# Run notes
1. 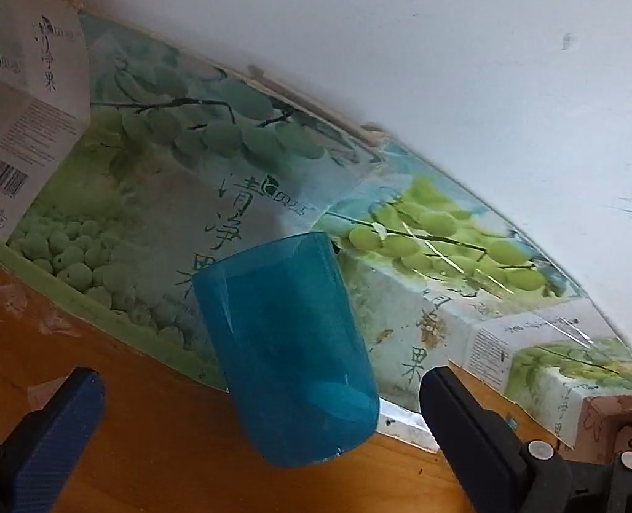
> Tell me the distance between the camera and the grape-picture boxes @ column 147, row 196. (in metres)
0.201 metres from the camera.
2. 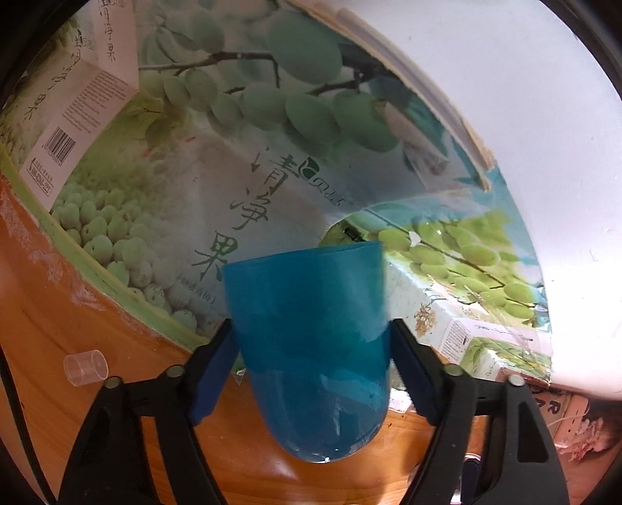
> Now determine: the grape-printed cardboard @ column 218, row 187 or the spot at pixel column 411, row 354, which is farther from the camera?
Looks like the grape-printed cardboard @ column 218, row 187.
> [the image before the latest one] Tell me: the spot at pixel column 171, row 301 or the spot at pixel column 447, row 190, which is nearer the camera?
I'd say the spot at pixel column 447, row 190.
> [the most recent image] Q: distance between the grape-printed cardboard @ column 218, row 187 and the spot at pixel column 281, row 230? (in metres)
About 0.042 metres.
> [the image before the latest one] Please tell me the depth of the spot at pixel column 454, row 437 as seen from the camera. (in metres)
I'd say 0.091 metres.
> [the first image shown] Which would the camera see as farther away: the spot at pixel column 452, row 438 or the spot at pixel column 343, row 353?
It would be the spot at pixel column 343, row 353.
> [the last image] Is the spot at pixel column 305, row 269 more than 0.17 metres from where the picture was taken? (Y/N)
N.
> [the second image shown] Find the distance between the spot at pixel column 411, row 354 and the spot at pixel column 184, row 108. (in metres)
Roughly 0.162 metres.
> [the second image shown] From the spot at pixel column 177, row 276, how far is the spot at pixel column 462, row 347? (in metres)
I'd say 0.263 metres.
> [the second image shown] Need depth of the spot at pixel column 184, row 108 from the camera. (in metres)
Looks like 0.099 metres.
